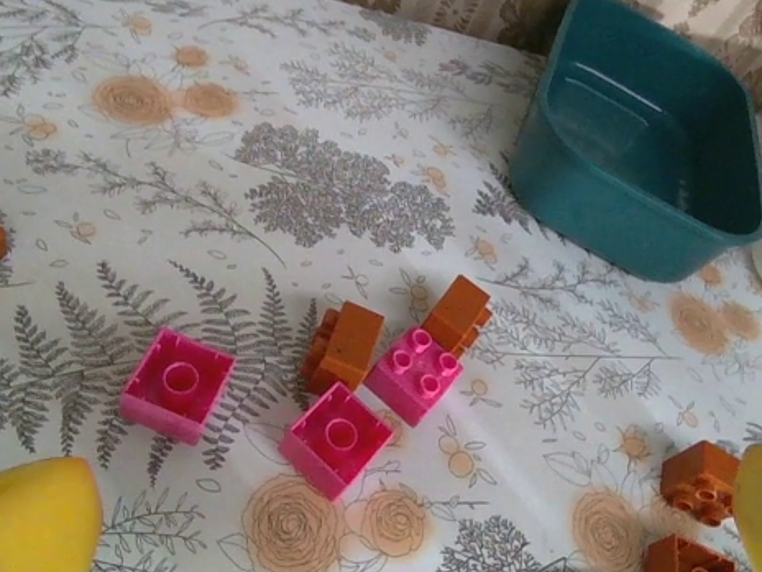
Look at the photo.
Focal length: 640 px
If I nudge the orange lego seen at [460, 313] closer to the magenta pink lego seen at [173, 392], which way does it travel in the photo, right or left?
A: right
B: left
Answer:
B
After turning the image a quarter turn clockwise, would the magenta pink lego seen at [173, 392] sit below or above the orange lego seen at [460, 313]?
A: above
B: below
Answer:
A
